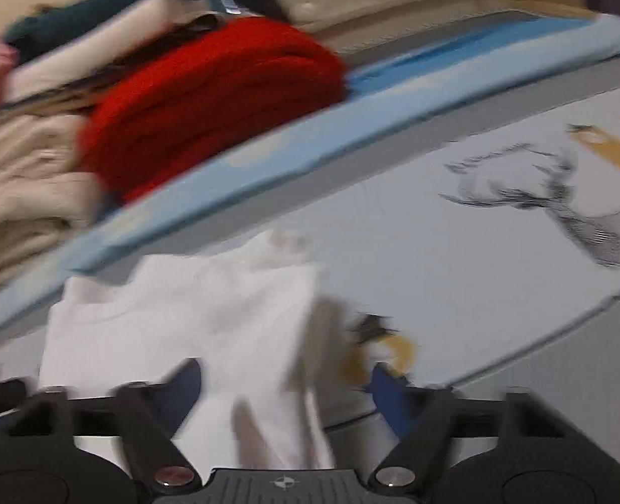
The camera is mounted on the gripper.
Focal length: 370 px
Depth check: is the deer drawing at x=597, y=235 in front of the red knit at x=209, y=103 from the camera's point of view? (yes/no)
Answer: Yes.
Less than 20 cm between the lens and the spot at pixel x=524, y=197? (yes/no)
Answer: No.
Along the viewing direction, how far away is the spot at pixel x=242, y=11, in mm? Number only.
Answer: 815
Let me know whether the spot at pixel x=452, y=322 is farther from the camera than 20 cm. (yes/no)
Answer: Yes.
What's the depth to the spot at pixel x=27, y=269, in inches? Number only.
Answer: 31.4
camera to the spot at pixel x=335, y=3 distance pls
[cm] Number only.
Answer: 113.7
